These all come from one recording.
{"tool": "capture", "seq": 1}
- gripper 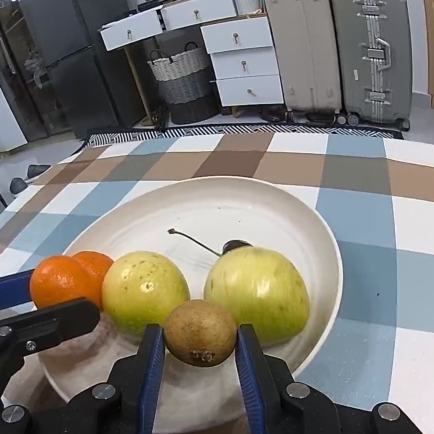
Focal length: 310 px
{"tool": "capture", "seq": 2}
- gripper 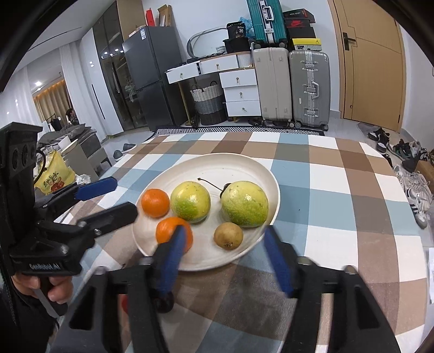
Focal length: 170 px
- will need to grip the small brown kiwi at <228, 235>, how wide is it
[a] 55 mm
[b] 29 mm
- b
